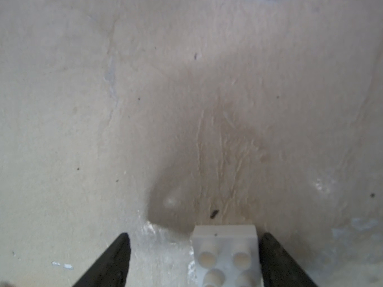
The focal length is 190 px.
the white brick located at (226, 260) offset left or right	right: 16mm
